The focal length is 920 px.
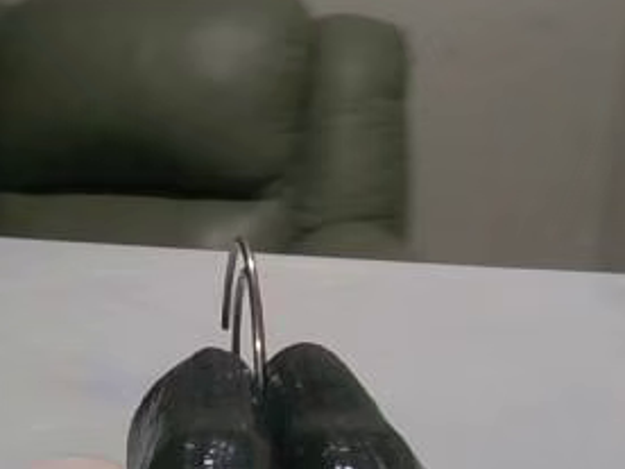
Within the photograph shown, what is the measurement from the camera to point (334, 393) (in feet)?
0.272

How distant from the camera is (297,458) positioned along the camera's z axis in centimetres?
7.3

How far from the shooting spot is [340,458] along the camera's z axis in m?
0.071

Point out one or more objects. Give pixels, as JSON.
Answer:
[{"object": "thin wire hook", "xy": [236, 293]}]

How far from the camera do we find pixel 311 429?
2.97 inches

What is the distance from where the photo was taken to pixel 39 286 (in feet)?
2.470
